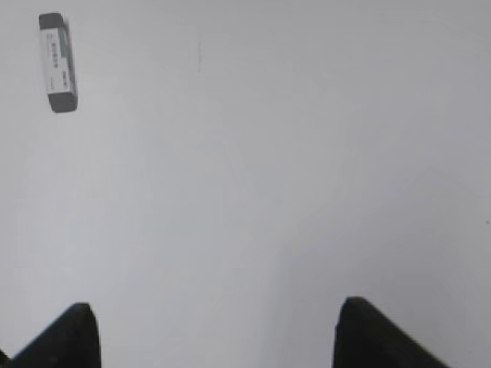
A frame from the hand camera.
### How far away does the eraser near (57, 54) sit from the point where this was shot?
About 346 millimetres from the camera.

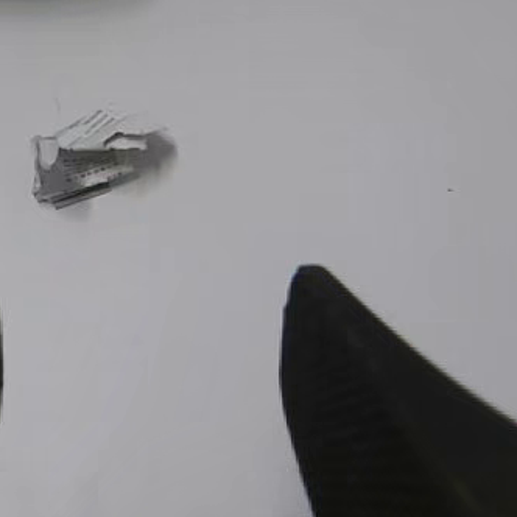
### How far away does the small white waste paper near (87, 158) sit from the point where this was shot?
About 410 millimetres from the camera.

